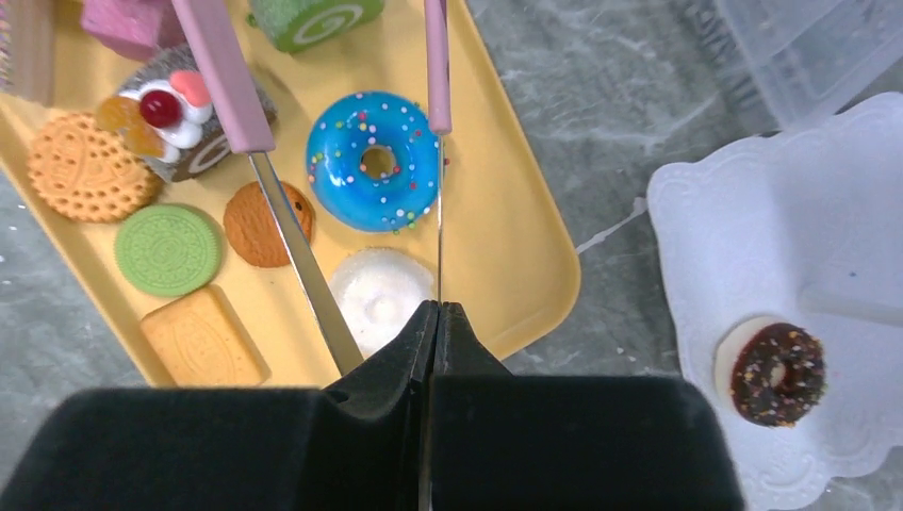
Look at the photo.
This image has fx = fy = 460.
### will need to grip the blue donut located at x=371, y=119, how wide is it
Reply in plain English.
roughly 6.0 centimeters

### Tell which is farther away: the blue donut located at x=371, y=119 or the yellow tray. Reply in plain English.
I'd go with the yellow tray.

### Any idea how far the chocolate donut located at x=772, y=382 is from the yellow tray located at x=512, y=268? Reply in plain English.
About 18.4 centimeters.

